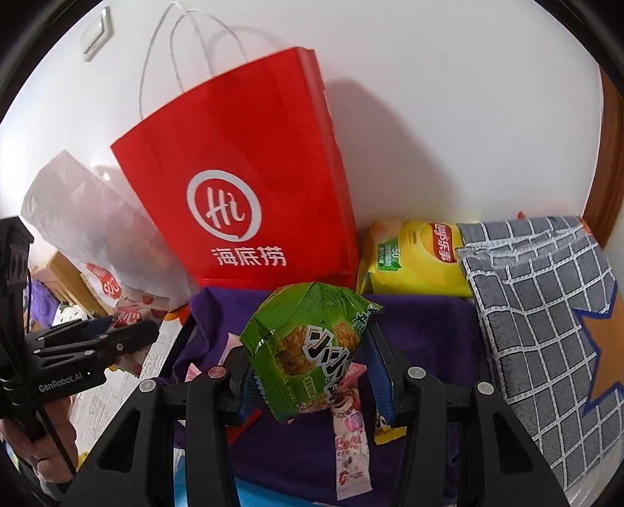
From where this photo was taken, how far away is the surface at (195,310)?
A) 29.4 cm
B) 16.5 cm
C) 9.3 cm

A)

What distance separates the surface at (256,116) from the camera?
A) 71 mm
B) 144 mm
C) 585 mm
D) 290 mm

B)

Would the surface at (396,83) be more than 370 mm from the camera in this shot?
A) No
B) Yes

A)

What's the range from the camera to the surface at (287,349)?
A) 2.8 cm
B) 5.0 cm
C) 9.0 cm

C)

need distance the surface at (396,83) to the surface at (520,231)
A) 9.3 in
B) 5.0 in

A)

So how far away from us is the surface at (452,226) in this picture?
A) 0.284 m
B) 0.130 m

A)

